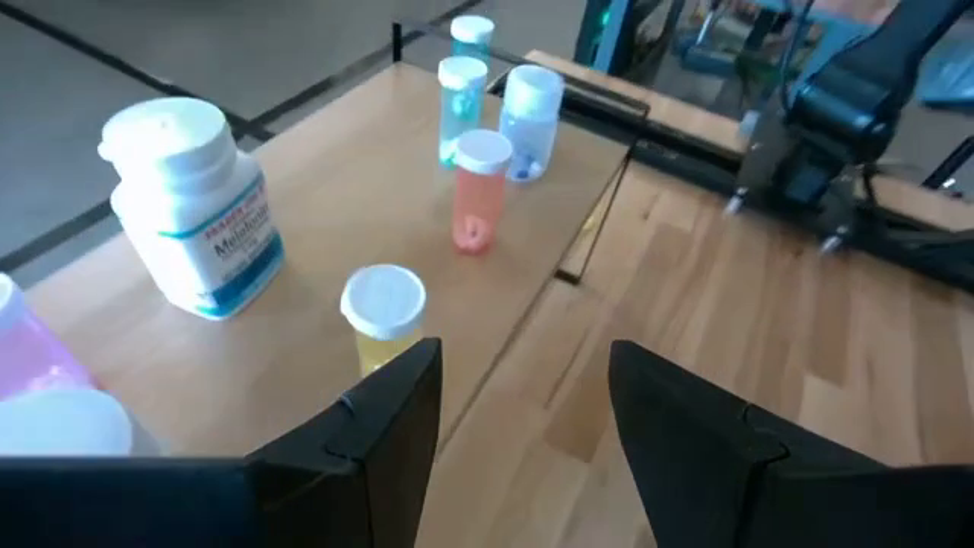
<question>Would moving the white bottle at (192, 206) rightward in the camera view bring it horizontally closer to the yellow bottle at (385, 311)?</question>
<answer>yes</answer>
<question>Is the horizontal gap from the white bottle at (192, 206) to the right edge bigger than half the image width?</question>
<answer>yes</answer>
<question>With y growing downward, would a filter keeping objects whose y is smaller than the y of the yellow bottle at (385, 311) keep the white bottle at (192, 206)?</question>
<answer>yes</answer>
